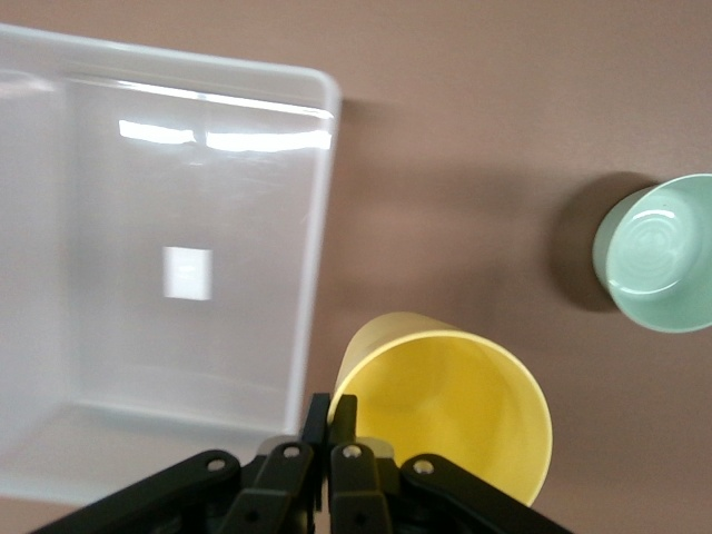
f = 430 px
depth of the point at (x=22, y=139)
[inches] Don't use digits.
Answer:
Thirteen inches
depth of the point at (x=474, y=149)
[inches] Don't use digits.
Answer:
Fourteen inches
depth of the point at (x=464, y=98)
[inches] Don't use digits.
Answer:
Thirteen inches
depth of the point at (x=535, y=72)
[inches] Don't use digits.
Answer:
Thirteen inches
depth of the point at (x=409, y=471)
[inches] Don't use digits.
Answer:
Four inches
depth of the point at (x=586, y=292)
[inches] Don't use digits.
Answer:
Fifteen inches
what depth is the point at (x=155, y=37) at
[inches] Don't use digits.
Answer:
Thirteen inches
